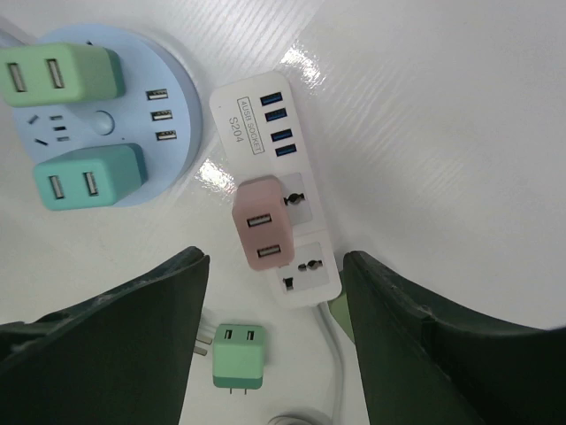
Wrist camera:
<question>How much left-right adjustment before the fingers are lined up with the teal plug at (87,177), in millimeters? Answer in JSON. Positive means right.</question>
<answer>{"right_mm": -94}</answer>
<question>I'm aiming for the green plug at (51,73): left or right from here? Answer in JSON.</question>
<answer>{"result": "left"}</answer>
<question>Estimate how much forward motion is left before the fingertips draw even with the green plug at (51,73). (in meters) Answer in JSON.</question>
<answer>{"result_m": 0.062}</answer>
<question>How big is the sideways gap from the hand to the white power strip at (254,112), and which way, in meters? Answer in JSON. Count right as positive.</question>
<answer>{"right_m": -0.013}</answer>
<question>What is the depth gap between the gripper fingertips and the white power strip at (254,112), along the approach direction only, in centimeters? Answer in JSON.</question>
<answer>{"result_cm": 9.0}</answer>
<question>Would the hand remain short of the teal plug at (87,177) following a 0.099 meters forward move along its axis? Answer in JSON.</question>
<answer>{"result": false}</answer>
